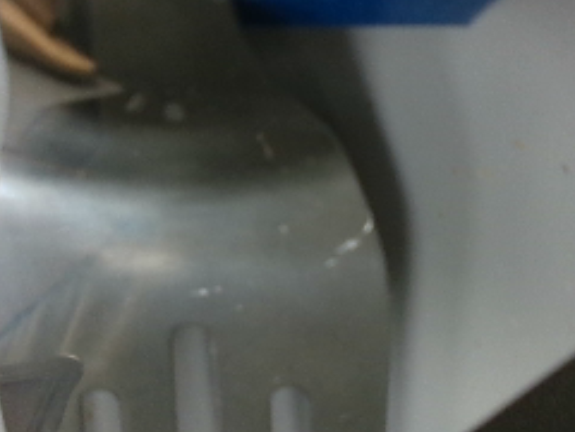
Camera distance of the spot at x=461, y=178 in meters? Round it. Just the number. Answer: 0.09
Camera distance of the spot at x=528, y=284 in meters? Round it. Just the number. Answer: 0.09
Camera distance of the spot at x=499, y=44 in meters? Round it. Just the number. Answer: 0.08
Camera distance of the spot at x=480, y=49 in meters? Round it. Just the number. Answer: 0.08
Camera distance of the spot at x=557, y=404 in meters? Round it. Just the number. Answer: 0.10
Camera distance of the spot at x=516, y=42 in meters? Round it. Just the number. Answer: 0.08
